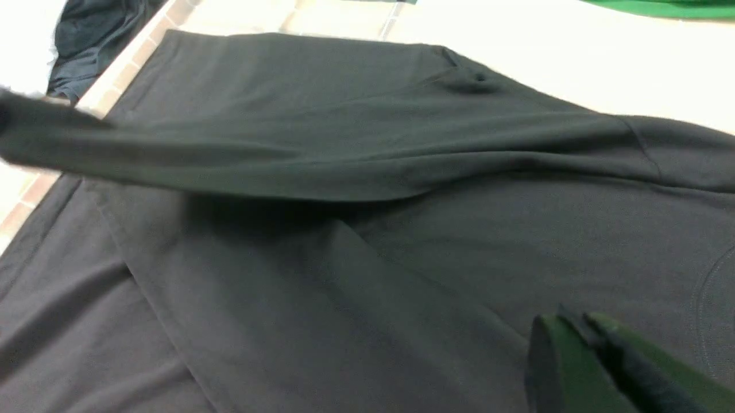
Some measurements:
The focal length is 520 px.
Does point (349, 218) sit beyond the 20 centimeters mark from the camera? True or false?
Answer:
True
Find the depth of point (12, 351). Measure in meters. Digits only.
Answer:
0.416
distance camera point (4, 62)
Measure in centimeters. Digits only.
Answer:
62.1
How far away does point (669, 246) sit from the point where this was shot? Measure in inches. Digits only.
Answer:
14.5
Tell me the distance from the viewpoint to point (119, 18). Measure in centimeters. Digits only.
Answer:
64.2
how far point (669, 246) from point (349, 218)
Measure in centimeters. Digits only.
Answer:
23.5
